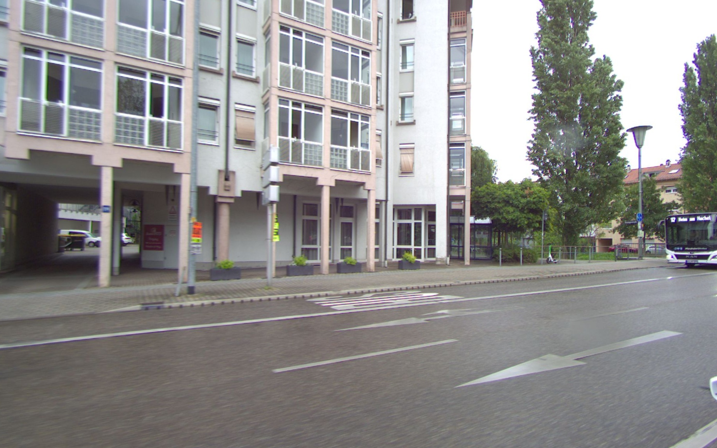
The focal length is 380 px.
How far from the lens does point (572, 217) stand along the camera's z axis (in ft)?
104

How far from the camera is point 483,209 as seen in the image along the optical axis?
74.2 feet

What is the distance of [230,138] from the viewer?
49.0ft

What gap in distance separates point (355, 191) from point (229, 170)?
577 cm

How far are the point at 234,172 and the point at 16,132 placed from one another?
6407mm

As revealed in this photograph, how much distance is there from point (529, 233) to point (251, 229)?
63.3 meters

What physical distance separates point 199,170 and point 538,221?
1837 cm

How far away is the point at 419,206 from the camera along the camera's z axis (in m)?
21.4

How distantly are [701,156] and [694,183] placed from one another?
11.7 ft

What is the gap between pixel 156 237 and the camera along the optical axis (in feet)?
55.7

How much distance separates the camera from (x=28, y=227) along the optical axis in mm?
18411

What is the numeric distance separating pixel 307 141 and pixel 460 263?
9863 mm

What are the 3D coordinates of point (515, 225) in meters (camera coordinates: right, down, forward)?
(9.68, 0.07, 23.57)

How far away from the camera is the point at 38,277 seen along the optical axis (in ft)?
44.6

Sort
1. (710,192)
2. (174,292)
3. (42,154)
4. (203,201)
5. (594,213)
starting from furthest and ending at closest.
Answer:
1. (710,192)
2. (594,213)
3. (203,201)
4. (42,154)
5. (174,292)

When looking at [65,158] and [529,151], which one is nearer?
[65,158]

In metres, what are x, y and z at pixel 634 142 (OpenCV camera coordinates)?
(20.31, -5.80, 28.19)

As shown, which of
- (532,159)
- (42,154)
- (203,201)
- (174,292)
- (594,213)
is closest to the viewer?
(174,292)

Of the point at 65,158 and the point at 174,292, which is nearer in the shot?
the point at 174,292

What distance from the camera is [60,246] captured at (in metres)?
27.9

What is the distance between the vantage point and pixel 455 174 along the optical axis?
20996mm

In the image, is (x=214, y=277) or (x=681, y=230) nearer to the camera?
(x=214, y=277)

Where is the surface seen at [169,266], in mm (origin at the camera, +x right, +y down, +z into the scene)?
(-8272, 1795, 16726)
